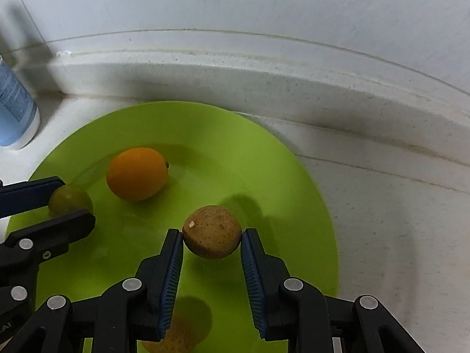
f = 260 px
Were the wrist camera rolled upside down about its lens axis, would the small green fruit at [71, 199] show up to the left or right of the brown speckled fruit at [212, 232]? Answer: right
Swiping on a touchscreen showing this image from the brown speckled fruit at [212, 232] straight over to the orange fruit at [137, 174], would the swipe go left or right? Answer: left
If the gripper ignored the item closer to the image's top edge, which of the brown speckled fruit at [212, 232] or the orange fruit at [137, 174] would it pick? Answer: the brown speckled fruit
